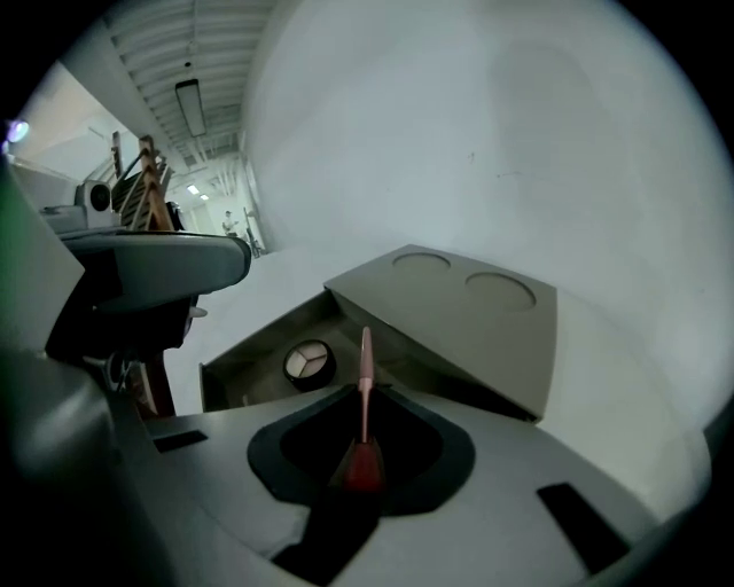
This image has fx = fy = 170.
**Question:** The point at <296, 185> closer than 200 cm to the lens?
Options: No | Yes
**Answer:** Yes

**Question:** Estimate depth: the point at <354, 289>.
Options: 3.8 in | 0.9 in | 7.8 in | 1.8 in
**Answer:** 7.8 in

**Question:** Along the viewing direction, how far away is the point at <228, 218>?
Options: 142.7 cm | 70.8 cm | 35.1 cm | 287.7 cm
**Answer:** 287.7 cm

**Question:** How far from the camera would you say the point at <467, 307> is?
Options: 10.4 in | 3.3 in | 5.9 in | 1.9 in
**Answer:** 5.9 in

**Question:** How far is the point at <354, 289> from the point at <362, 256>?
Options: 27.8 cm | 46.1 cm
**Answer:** 27.8 cm

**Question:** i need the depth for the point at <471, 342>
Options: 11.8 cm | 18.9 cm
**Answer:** 11.8 cm

